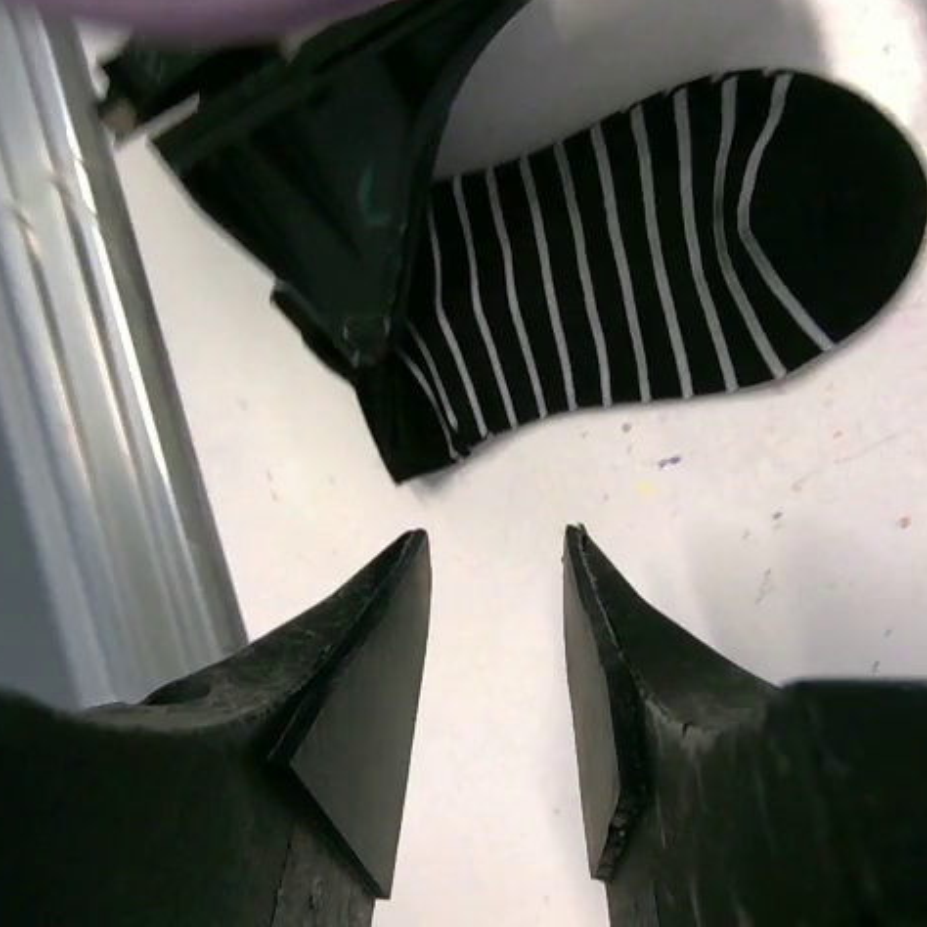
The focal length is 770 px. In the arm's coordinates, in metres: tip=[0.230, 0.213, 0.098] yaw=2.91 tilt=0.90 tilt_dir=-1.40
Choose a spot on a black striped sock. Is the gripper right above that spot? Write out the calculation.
Black striped sock: at (697, 243)
Going straight down, the gripper lands at: (639, 498)
Offset right in the picture ≈ 0.017 m
Offset up in the picture ≈ 0.073 m
Picture right, in the arm's axes = (cos(yaw), sin(yaw)) = (cos(2.91), sin(2.91)) = (-0.973, 0.230)
Picture up, in the arm's axes = (-sin(yaw), cos(yaw)) = (-0.230, -0.973)
Move = offset right · picture right + offset up · picture up = 0.017 · (-0.973, 0.230) + 0.073 · (-0.230, -0.973) = (-0.033, -0.067) m
Goal = tip + move = (0.230, 0.213) + (-0.033, -0.067) = (0.197, 0.146) m
Distance to move = √((-0.033)² + (-0.067)²) = 0.075 m
Lined up (within 0.02 m)? 0.075 ≥ 0.02, so no
